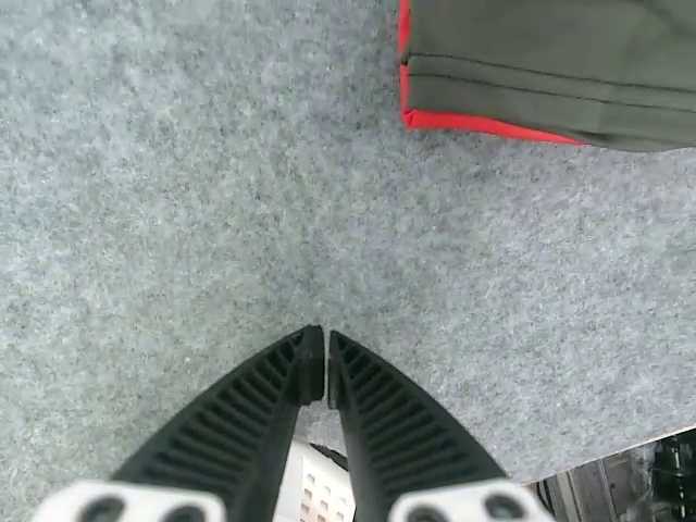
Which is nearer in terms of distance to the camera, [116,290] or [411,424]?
[411,424]

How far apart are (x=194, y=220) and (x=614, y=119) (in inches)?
7.19

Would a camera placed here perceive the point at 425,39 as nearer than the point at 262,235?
Yes

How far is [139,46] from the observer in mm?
208

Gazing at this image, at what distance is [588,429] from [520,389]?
0.046m

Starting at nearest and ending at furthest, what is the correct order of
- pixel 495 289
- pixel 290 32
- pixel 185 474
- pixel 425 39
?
pixel 185 474
pixel 425 39
pixel 290 32
pixel 495 289

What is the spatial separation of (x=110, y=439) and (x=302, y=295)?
12.6 centimetres

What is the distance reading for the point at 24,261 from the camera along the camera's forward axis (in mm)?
229

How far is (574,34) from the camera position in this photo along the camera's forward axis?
0.178m

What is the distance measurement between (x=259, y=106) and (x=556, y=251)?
15.6 cm

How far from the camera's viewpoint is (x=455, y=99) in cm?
17.8

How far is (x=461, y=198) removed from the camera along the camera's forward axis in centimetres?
23.1

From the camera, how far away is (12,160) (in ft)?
0.713

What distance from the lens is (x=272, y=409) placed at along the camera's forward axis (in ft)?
0.331

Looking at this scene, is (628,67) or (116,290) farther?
(116,290)

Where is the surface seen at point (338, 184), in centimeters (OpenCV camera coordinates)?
(-1.0, -3.6, 22.6)

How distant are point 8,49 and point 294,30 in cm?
12.1

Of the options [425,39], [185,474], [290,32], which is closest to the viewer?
[185,474]

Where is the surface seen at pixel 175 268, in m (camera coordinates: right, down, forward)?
(-0.087, 0.003, 0.232)

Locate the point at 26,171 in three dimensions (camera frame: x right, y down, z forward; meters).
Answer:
(-0.148, -0.040, 0.219)

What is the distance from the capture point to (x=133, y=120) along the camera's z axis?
0.707ft

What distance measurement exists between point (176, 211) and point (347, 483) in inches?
6.13

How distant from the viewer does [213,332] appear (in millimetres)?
238
